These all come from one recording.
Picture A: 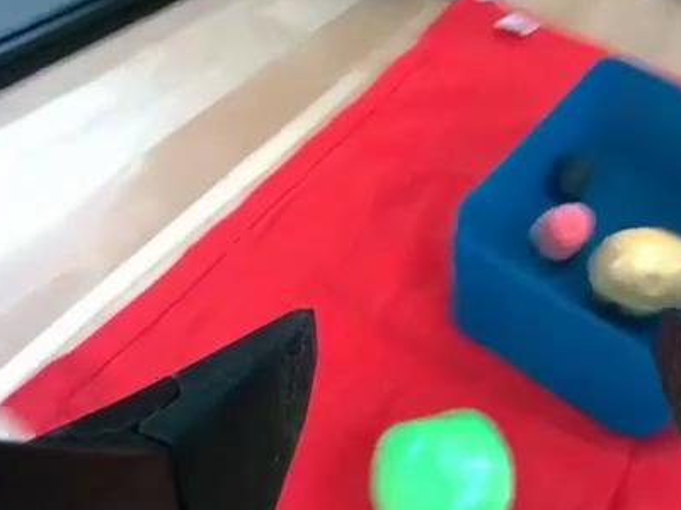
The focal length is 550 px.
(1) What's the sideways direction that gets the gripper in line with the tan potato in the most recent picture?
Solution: right
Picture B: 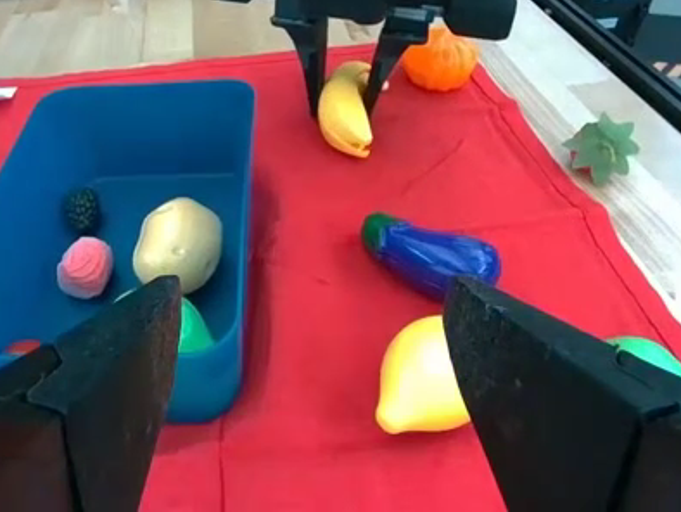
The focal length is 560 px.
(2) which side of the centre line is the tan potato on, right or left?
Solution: left
